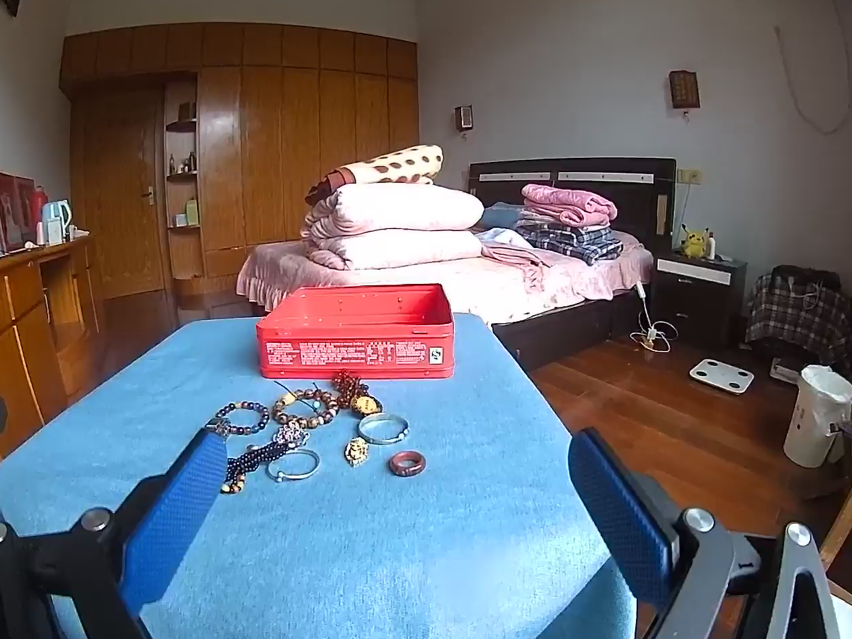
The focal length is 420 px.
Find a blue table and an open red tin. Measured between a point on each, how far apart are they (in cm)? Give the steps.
Blue table: at (330, 586), depth ≈ 21.7 cm
Open red tin: at (357, 342), depth ≈ 50.0 cm
Gap in the image plane ≈ 13.7 cm
Depth gap = 50.0 - 21.7 = 28.3 cm
Total distance = sqrt(gap in the image plane^2 + depth gap^2) = sqrt(13.7^2 + 28.3^2) = 31.4 cm
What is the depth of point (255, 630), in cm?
17.9
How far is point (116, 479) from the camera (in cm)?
29.5
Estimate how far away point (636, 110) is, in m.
2.19
